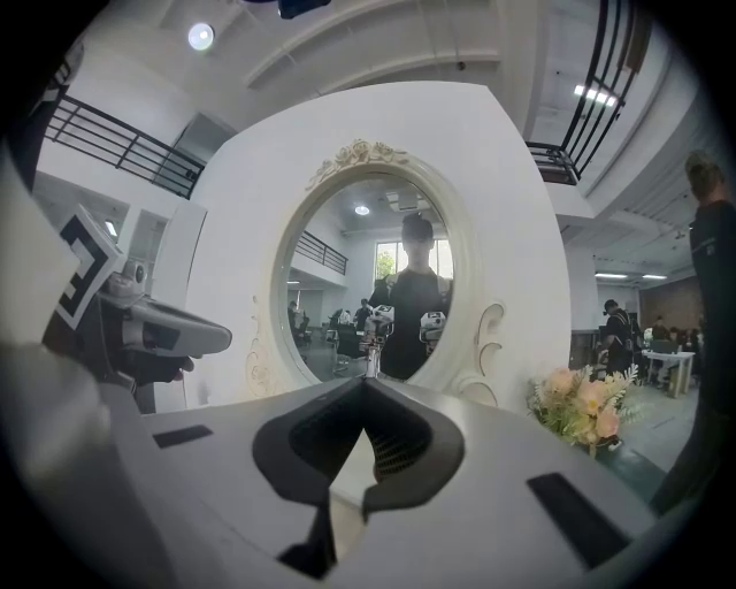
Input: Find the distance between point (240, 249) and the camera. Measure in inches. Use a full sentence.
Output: Relative to the camera, point (240, 249) sits at a depth of 21.0 inches.
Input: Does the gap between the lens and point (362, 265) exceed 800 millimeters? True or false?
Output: false
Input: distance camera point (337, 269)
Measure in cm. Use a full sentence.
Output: In camera coordinates, point (337, 269) has a depth of 42.5 centimeters.
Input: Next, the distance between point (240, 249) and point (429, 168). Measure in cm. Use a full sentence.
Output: distance from point (240, 249) to point (429, 168) is roughly 63.6 centimeters
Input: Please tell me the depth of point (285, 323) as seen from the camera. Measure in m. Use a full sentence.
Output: The depth of point (285, 323) is 0.453 meters.
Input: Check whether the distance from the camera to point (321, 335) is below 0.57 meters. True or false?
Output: true
